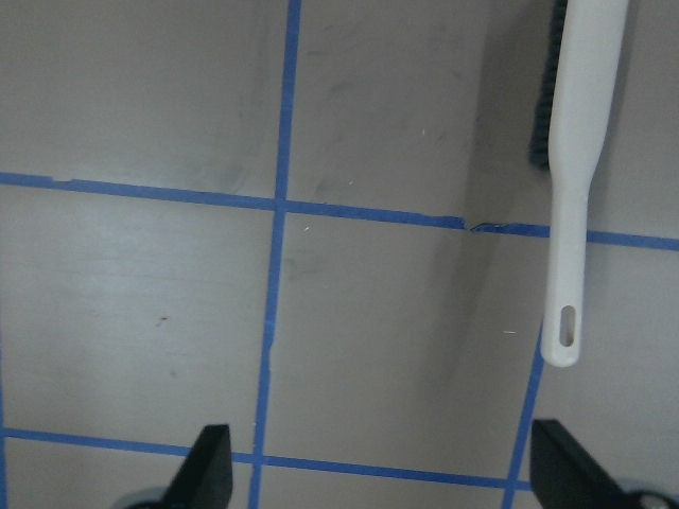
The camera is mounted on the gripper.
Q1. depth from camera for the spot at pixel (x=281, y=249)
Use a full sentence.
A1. Measured from the camera, the spot at pixel (x=281, y=249) is 415 mm away.

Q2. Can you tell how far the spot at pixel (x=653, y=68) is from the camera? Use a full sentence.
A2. As far as I can tell, the spot at pixel (x=653, y=68) is 379 mm from the camera.

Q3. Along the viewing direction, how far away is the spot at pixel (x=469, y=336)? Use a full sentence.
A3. The distance between the lens and the spot at pixel (x=469, y=336) is 431 mm.

